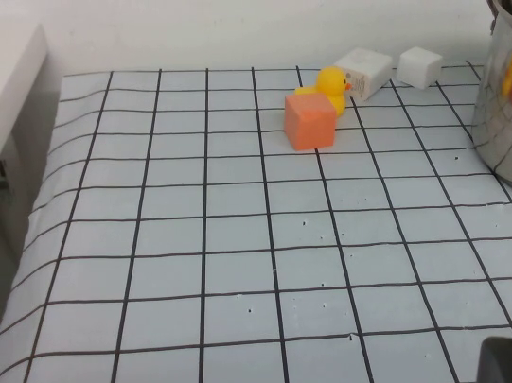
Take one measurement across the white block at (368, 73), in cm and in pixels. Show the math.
Real size ≈ 4.8 cm
Edge pixels: (350, 53), (380, 87)
Size in the image = √((380 − 350)² + (87 − 53)²) = 45 px
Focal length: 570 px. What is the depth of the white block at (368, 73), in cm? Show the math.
Distance from the camera = focal length × real size ÷ size in the image = 570 × 4.8 ÷ 45 = 60.8 cm
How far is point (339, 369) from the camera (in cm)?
33.1
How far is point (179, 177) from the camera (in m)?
0.47
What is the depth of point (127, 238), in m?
0.41
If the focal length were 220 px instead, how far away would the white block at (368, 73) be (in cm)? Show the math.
Distance from the camera = focal length × real size ÷ size in the image = 220 × 4.8 ÷ 45 = 23.5 cm
